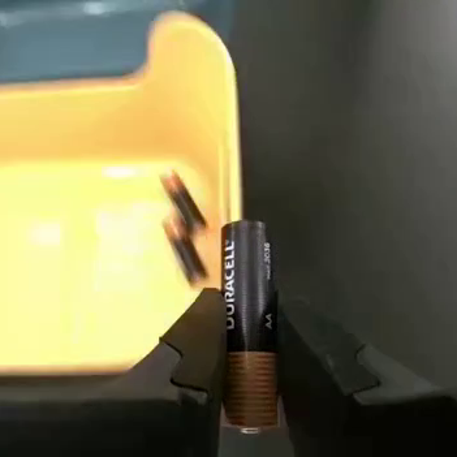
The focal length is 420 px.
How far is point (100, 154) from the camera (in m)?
0.319
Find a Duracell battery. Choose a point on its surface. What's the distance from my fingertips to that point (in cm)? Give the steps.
Where the fingertips would meet: at (248, 313), depth ≈ 11.0 cm
Duracell battery: at (250, 401), depth ≈ 9.0 cm
Forward = object depth - fingertip depth = 9.0 - 11.0 = -2.0 cm
Right of the fingertips ≈ -0.1 cm
Down from the fingertips ≈ 1.6 cm
Distance = √(forward² + right² + down²) = √((-2.0)² + (-0.1)² + 1.6²) = 2.6 cm
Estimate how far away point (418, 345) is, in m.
0.268
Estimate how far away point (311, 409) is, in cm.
7.3
